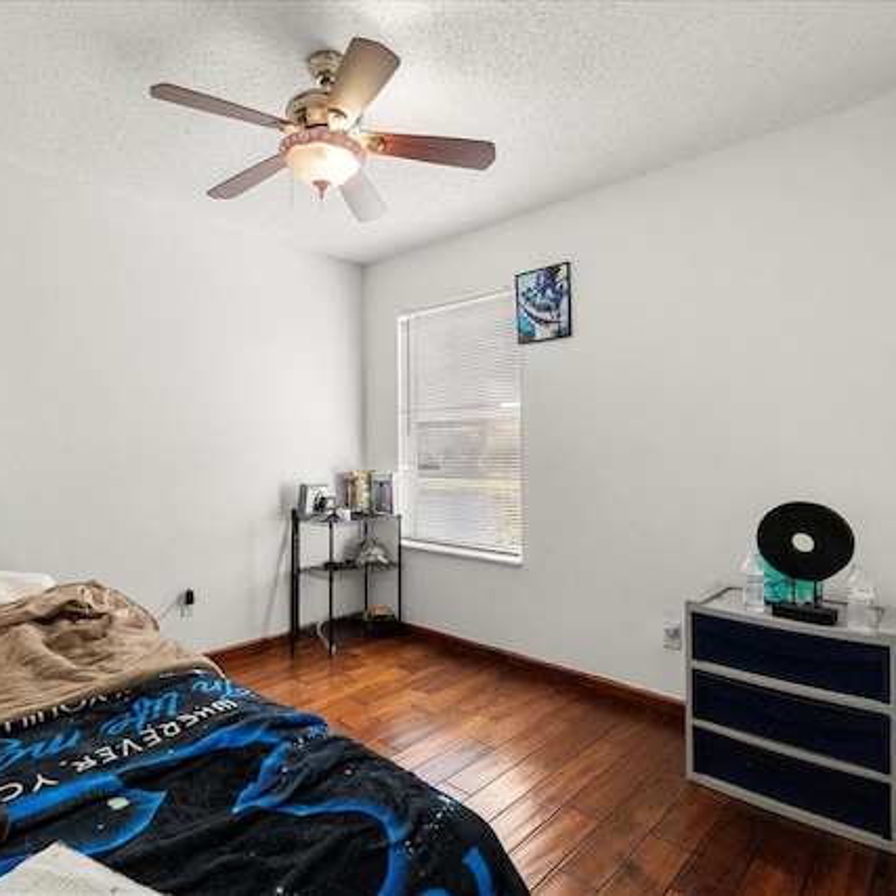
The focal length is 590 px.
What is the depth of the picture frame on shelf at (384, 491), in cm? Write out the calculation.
Opposite edges: (382, 472), (382, 514)
Physical span ≈ 28.0 cm
Span in pixels = 514 − 472 = 42 px
Distance = focal length × physical span / span in pixels = 590 × 28.0 / 42 = 393.3 cm
